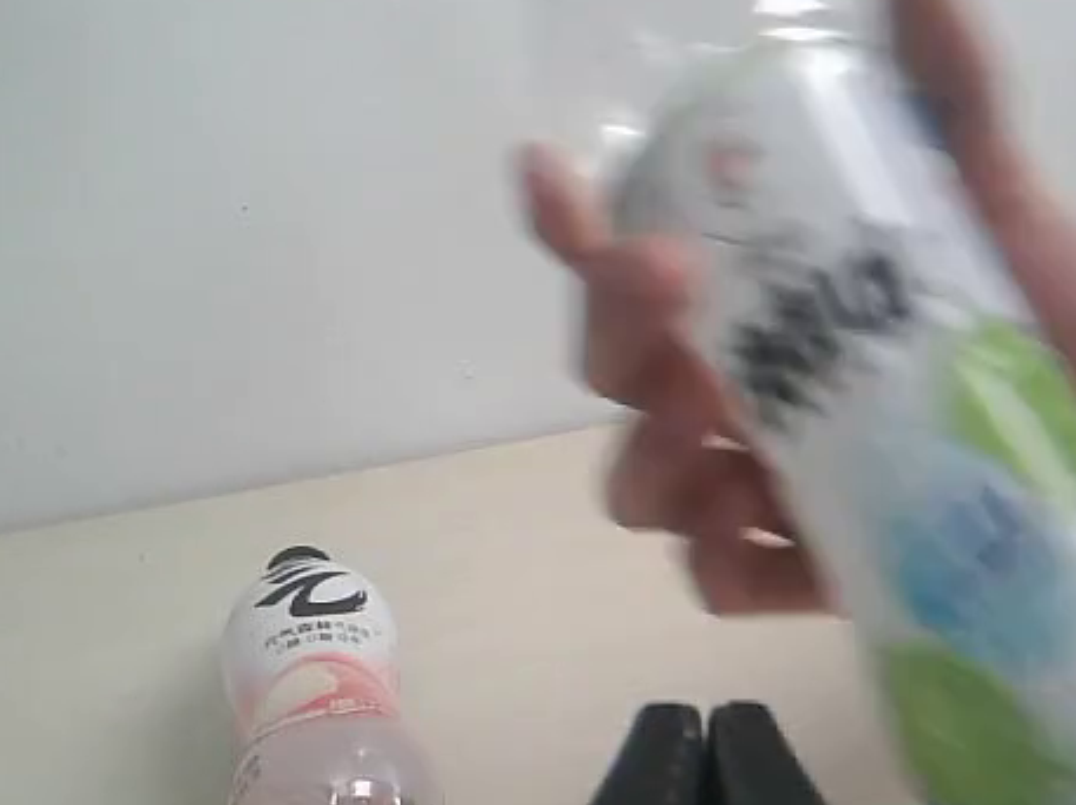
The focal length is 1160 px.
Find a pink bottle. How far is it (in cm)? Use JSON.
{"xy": [321, 726], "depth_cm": 36.6}
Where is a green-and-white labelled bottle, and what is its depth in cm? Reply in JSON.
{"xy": [961, 514], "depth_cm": 13.6}
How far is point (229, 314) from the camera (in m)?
0.645
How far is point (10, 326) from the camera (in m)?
0.639
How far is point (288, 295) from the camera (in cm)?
64.2
